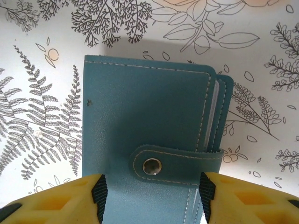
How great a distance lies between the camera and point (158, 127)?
3.63 inches

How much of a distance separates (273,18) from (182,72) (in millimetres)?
57

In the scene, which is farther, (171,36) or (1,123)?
(1,123)

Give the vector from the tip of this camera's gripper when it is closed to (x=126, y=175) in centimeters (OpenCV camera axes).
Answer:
(-1.5, 0.0, 0.7)

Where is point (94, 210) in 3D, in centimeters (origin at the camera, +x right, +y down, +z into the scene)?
(-2.3, 4.1, 7.5)

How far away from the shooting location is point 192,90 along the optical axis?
0.088m

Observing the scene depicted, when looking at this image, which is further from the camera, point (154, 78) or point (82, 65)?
point (82, 65)

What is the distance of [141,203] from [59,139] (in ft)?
0.240

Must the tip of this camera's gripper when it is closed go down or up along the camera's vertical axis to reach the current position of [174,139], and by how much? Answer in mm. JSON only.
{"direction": "up", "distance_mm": 22}

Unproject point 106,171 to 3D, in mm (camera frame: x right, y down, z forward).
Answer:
(-25, 33, 101)

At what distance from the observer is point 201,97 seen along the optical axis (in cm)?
8.8

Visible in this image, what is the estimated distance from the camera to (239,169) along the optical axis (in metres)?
0.113

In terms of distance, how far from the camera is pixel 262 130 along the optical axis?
10.6 centimetres

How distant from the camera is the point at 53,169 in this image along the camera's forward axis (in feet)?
0.445

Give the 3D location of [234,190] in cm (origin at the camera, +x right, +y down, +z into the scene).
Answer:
(3.2, 3.0, 7.0)

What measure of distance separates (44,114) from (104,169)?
0.204 ft

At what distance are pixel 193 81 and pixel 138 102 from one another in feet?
0.093

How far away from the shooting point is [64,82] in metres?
0.119

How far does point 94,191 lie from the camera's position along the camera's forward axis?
0.076 metres

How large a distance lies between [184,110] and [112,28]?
0.210ft

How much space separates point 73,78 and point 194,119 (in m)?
0.081

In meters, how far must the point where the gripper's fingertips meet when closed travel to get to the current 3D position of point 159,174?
0.005

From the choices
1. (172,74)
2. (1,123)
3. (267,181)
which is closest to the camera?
(172,74)

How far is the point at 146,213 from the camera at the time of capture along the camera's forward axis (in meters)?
0.106

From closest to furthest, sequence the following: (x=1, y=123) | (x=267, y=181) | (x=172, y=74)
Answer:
1. (x=172, y=74)
2. (x=267, y=181)
3. (x=1, y=123)

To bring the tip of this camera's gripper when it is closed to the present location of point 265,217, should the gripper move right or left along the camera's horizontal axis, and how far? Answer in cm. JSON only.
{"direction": "right", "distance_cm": 3.5}
